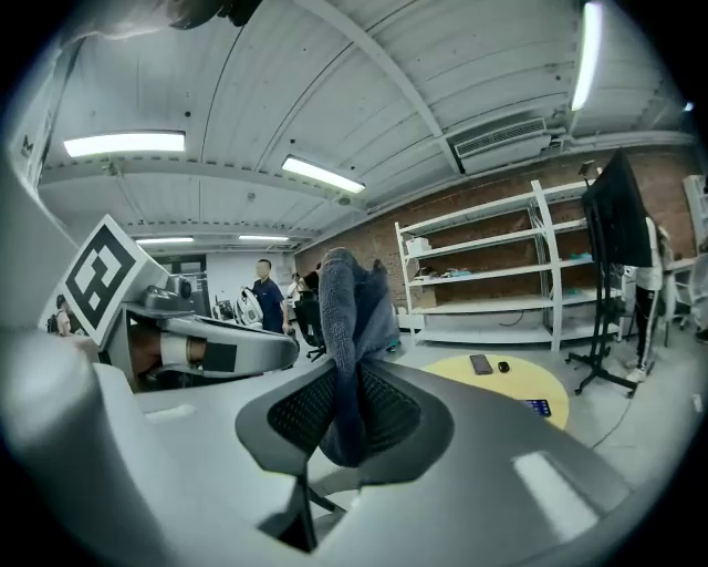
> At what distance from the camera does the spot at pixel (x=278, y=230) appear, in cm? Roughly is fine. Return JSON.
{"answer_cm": 400}
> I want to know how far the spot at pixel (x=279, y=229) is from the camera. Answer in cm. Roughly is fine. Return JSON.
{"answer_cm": 402}
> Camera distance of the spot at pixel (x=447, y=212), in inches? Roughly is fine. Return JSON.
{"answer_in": 95}
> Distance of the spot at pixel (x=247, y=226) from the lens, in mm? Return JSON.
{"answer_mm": 3455}
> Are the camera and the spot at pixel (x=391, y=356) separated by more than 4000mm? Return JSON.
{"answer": false}
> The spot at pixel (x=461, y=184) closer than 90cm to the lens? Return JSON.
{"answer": false}
